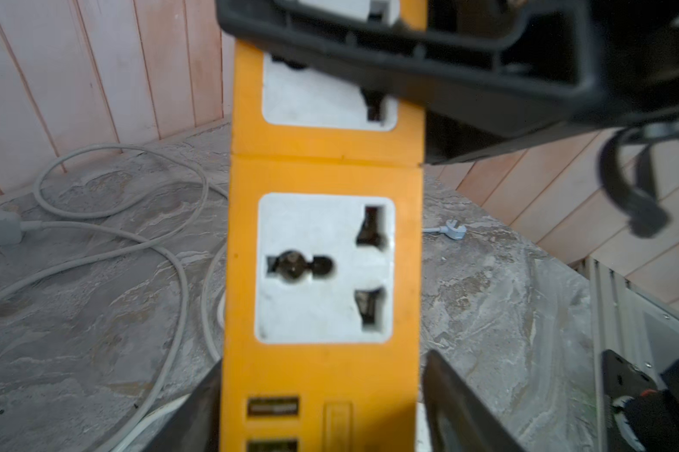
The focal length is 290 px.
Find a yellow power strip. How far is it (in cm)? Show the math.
Location: (318, 382)
Opposite edges: (228, 246), (421, 253)
Size in pixels = √((421 - 228)² + (253 - 246)²) = 193 px
Real size ≈ 4.8 cm
Depth = focal length × real size / size in pixels = 290 × 4.8 / 193 = 7.2 cm
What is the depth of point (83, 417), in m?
0.240
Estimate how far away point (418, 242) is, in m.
0.074
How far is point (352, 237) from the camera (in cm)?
7.3
